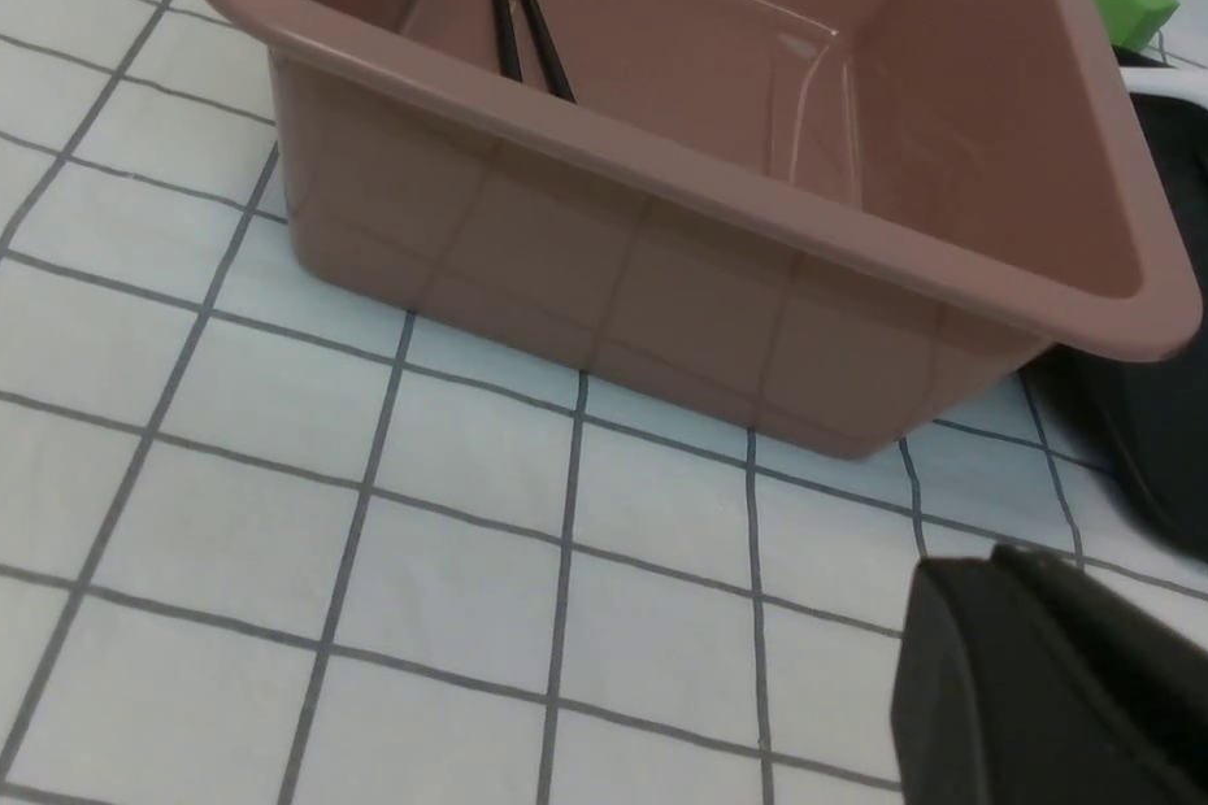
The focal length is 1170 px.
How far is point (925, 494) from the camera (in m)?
0.313
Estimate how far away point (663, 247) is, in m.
0.248
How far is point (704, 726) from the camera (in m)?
0.246
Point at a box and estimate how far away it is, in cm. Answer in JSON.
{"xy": [683, 259], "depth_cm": 24.9}
